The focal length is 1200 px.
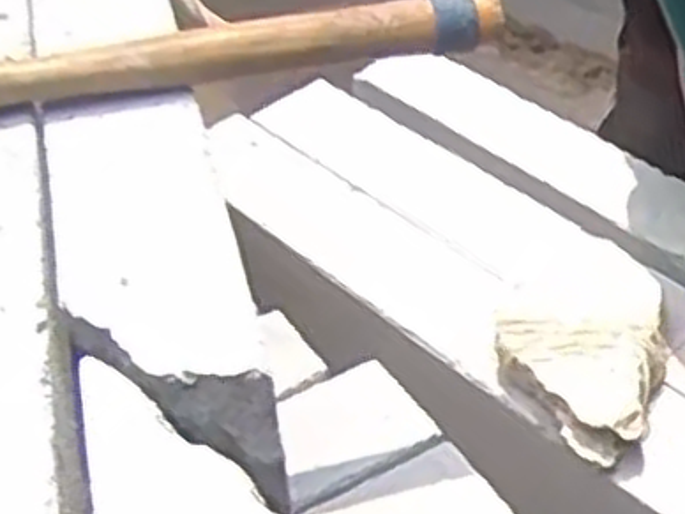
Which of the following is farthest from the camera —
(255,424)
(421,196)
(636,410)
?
(421,196)

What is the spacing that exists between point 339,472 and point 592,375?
15.0cm

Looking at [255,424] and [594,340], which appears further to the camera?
[594,340]

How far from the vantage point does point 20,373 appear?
455mm

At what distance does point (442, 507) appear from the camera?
63.9cm

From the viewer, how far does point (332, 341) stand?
0.75m

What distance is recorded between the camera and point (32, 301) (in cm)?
48.3

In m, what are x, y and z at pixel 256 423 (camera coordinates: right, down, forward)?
(-0.032, 0.063, 0.461)

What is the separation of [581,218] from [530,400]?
183 millimetres

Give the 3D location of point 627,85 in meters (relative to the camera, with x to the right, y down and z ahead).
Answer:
(0.207, -0.124, 0.861)

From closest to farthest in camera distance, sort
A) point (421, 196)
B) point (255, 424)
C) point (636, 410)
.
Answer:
point (255, 424) < point (636, 410) < point (421, 196)

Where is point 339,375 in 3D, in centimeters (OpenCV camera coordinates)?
(-0.1, 7.0, 71.5)

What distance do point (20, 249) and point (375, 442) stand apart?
9.85 inches

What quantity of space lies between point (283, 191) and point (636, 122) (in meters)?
0.28

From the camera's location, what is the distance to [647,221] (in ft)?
2.67

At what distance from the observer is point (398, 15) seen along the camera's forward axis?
1.995ft

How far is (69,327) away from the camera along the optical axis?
47.8 centimetres

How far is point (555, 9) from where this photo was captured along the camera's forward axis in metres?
1.40

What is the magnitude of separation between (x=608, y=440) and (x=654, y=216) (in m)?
0.22

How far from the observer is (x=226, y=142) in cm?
92.2

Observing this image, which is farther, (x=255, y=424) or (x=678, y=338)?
(x=678, y=338)

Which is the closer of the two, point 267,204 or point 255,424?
point 255,424
